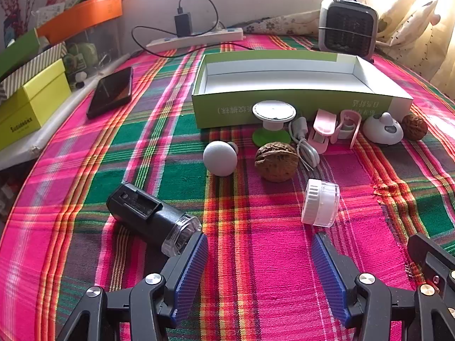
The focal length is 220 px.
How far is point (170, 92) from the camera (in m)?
0.259
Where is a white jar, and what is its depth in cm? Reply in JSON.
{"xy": [320, 202], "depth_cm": 11.4}
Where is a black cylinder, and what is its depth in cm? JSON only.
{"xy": [151, 216], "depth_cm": 11.2}
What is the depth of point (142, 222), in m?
0.111
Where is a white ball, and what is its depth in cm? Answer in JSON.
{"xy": [220, 157], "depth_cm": 14.5}
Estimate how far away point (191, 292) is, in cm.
7.9
